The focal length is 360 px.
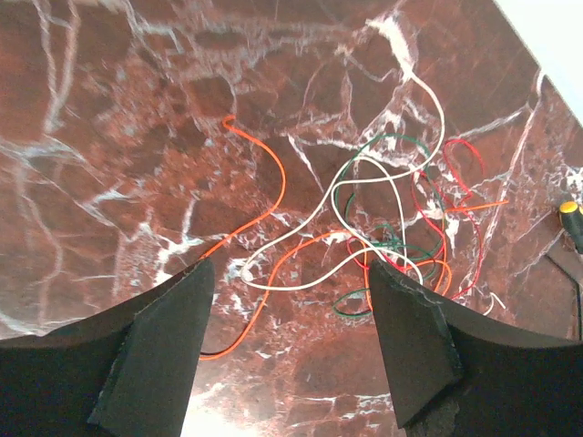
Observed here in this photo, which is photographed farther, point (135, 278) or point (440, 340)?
point (135, 278)

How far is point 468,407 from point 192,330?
0.08 meters

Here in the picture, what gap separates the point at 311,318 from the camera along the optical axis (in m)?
0.32

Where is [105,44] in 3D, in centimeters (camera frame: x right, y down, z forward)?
(-12.7, -11.9, 23.9)

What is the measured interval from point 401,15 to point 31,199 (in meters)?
0.34

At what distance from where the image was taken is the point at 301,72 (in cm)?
29.4

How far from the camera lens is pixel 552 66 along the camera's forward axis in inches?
15.83

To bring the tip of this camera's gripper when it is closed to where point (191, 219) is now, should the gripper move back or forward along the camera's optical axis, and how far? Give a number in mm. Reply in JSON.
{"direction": "forward", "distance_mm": 124}

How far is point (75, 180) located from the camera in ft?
0.79

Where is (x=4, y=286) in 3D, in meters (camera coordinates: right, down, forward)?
(-0.191, 0.044, 0.233)

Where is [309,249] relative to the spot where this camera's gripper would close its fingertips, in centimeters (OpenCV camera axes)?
(2.1, 0.9, 16.5)

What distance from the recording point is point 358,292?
0.34m

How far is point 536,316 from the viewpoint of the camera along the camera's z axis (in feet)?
1.46

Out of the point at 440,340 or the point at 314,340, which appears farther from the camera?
the point at 314,340

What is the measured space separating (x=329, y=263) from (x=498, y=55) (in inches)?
11.30

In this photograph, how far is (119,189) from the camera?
25.3 centimetres

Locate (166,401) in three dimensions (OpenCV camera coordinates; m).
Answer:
(-0.033, 0.048, 0.093)

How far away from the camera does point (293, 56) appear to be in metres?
0.29

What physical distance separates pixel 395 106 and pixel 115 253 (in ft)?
0.89

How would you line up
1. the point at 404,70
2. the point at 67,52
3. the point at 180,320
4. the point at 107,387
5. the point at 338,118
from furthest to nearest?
the point at 404,70, the point at 338,118, the point at 67,52, the point at 180,320, the point at 107,387

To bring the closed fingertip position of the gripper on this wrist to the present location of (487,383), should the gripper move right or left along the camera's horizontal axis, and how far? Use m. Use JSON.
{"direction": "right", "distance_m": 0.039}

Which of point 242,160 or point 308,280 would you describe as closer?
point 242,160

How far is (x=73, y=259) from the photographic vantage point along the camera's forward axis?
0.25 m

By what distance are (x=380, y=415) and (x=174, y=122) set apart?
34.4cm

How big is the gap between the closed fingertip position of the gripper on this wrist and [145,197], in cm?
15.3

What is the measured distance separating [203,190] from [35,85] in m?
0.13

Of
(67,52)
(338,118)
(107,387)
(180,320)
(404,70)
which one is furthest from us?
(404,70)
